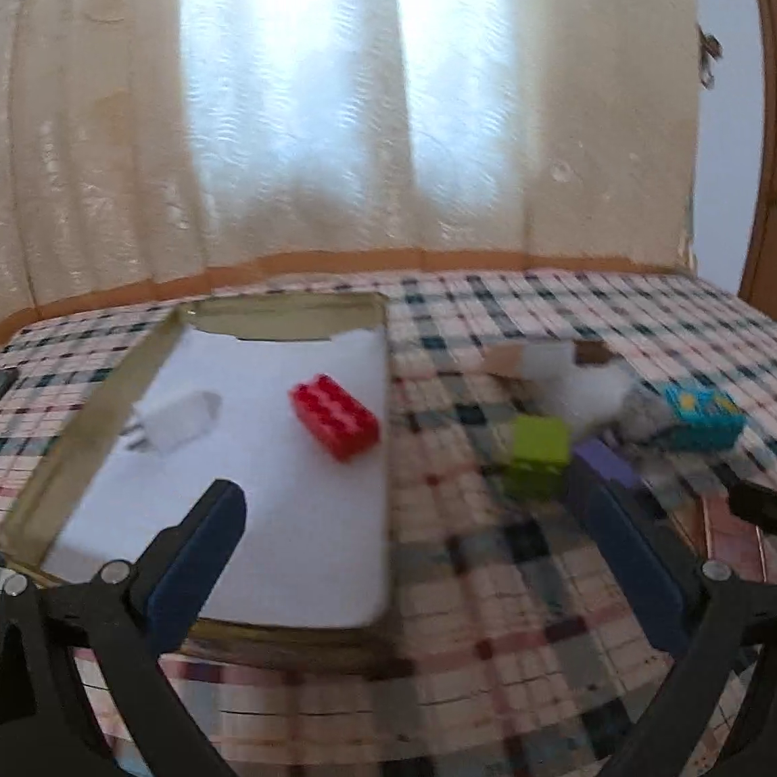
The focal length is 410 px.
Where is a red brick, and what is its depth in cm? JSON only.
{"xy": [333, 416], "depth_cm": 24.7}
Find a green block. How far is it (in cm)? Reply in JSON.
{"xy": [538, 451], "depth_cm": 21.3}
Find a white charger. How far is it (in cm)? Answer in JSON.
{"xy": [177, 423], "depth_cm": 23.4}
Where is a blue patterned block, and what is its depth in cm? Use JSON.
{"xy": [701, 416], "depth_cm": 23.5}
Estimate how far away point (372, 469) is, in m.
0.23
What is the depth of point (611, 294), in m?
0.52
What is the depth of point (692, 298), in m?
0.52
